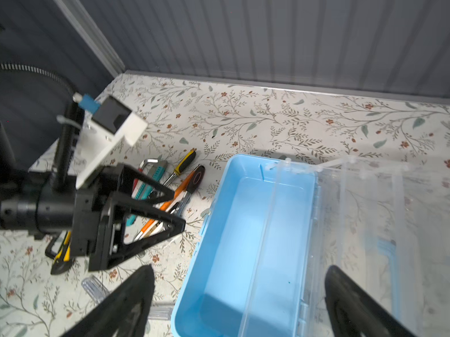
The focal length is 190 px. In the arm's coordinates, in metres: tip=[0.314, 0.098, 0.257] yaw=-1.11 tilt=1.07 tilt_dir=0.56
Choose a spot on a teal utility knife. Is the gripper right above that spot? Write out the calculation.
Teal utility knife: at (156, 171)
Spot straight below the gripper: (265, 295)
Gap right in the image ~ -0.238 m
Gap up in the image ~ 0.236 m
Image right, in the arm's axes = (cos(yaw), sin(yaw)) = (cos(-1.11), sin(-1.11)) = (0.445, -0.896)
Image up, in the arm's axes = (-sin(yaw), cos(yaw)) = (0.896, 0.445)
Move = gap right * image right + gap up * image up = -0.238 * (0.445, -0.896) + 0.236 * (0.896, 0.445) = (0.106, 0.318) m
New position = tip + move = (0.314, 0.098) + (0.106, 0.318) = (0.420, 0.416) m
Length of the move = sqrt(0.106**2 + 0.318**2) = 0.335 m
Lined up (within 0.02 m)? 0.335 >= 0.02, so no
